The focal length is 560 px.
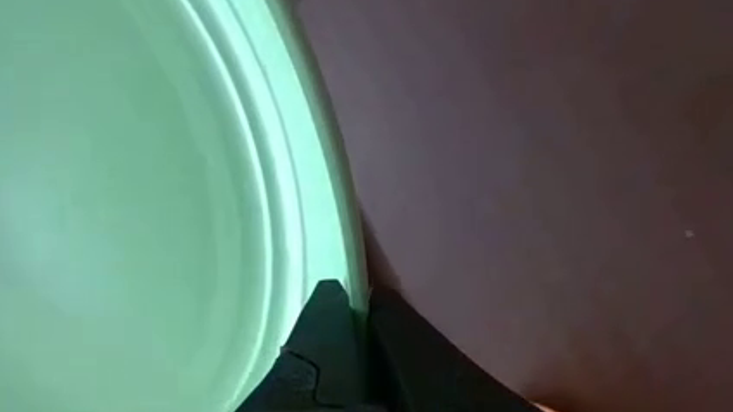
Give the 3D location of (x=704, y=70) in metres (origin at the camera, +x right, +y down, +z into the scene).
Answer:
(0.149, -0.060, 0.261)

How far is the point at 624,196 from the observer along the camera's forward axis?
0.970 ft

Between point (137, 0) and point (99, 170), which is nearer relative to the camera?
point (137, 0)

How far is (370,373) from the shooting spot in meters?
0.088

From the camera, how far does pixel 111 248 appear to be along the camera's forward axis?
15.0 cm

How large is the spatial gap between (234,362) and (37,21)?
0.098 meters

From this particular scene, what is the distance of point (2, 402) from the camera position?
16.7cm

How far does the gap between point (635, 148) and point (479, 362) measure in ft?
0.567

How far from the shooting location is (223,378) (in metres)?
0.144

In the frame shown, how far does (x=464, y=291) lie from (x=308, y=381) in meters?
0.319

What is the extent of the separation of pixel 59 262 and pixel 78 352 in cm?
2.8

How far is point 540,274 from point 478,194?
5.9cm

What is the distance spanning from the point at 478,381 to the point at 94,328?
0.130 meters

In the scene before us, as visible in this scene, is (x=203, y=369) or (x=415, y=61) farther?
(x=415, y=61)

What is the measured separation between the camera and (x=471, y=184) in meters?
0.351

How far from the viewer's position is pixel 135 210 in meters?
0.144

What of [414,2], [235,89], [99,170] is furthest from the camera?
[414,2]

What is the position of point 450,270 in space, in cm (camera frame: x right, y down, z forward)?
(5.5, 4.3, 37.8)

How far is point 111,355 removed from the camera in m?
0.158

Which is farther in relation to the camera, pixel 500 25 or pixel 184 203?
pixel 500 25

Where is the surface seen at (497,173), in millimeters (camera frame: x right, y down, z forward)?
(76, -19, 338)

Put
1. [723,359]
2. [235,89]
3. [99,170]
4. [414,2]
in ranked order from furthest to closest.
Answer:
1. [414,2]
2. [723,359]
3. [99,170]
4. [235,89]

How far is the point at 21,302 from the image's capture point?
16.1 centimetres
